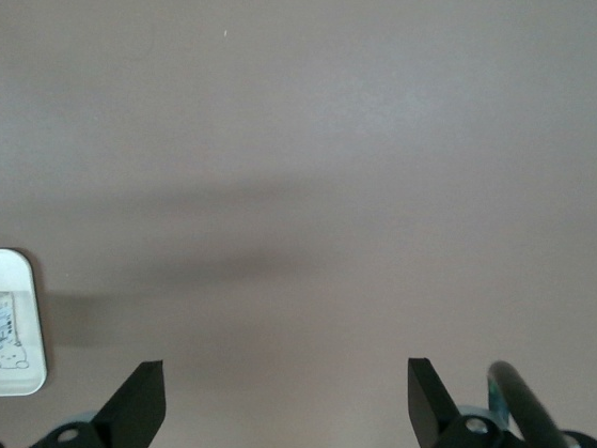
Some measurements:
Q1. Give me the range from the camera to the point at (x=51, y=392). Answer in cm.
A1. Close to 62.6cm.

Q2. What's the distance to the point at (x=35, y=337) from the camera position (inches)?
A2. Roughly 23.7in.

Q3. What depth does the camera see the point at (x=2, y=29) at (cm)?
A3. 52.5cm.

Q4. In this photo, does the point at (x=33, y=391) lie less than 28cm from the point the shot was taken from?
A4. No

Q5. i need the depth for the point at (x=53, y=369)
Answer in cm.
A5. The camera is 61.8cm from the point at (x=53, y=369).

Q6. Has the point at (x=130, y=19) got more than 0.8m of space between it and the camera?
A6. No

